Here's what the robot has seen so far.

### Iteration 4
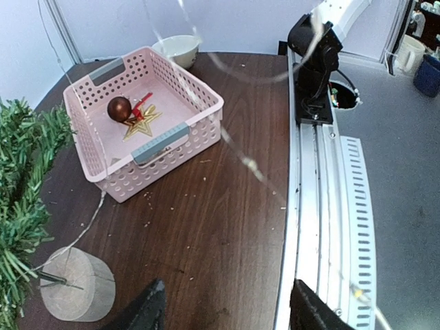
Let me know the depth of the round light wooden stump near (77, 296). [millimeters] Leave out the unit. 201
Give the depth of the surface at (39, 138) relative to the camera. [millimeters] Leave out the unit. 139

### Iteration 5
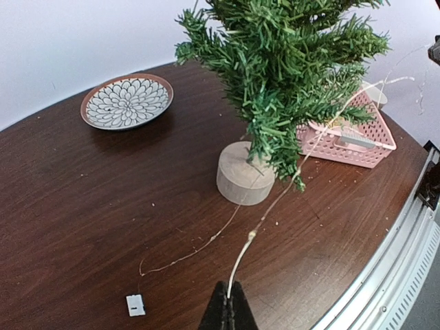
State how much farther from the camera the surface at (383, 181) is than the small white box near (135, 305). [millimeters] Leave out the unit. 186
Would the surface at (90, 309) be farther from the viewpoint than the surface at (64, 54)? No.
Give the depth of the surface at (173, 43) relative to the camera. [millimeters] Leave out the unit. 621
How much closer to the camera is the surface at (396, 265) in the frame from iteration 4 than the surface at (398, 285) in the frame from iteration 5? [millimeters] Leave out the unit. 52
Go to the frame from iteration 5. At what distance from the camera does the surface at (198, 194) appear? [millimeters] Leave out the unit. 368

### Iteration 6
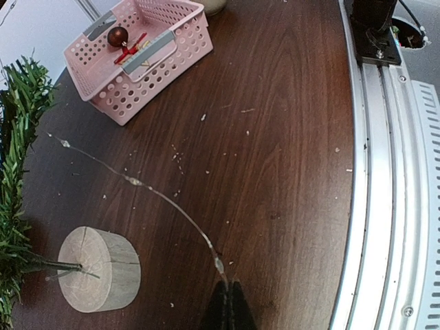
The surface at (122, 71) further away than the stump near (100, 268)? Yes.

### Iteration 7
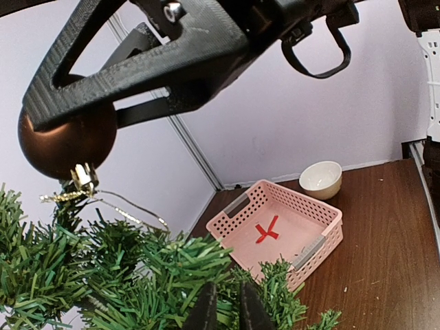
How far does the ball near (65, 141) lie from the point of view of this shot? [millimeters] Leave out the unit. 71
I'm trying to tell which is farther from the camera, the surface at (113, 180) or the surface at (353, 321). surface at (113, 180)
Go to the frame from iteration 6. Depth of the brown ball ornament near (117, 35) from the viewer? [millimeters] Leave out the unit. 404
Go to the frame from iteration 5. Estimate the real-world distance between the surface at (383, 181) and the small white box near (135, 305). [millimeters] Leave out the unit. 527
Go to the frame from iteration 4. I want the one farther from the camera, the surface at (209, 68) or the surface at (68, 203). surface at (209, 68)
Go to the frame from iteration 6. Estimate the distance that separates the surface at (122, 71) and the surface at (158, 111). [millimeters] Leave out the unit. 83
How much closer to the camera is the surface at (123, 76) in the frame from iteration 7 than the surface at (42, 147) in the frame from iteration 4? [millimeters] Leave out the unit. 81
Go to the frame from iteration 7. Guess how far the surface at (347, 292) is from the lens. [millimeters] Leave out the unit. 342
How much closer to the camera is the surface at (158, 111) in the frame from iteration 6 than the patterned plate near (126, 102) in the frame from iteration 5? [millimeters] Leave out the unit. 163
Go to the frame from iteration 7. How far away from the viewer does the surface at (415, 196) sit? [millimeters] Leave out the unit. 403
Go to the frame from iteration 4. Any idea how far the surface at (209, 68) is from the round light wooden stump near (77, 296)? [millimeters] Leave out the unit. 510
